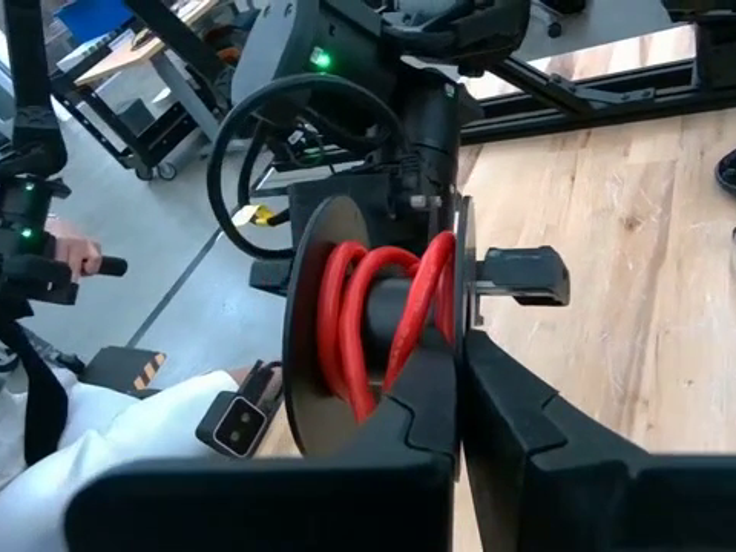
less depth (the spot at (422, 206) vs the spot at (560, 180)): The spot at (422, 206)
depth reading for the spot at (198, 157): 344.1 cm
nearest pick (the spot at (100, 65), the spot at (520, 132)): The spot at (520, 132)
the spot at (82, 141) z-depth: 466.0 cm
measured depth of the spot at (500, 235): 49.5 cm
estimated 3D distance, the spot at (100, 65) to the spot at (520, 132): 303.8 cm
